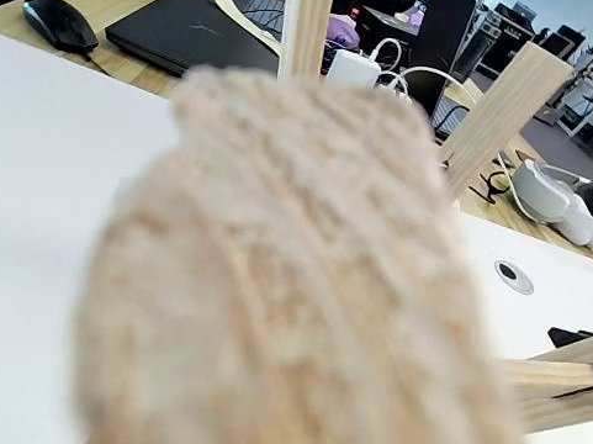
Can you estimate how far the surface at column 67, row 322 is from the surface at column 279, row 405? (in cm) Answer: 20.6
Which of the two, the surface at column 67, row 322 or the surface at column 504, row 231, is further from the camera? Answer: surface at column 504, row 231
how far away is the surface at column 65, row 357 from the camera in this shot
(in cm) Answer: 23.0
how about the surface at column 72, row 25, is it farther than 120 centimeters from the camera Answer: no
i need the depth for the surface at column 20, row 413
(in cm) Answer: 20.0
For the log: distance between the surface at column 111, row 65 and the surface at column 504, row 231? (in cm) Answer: 59.6
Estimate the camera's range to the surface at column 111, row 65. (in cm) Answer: 51.8
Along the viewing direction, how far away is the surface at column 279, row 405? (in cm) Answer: 10.2
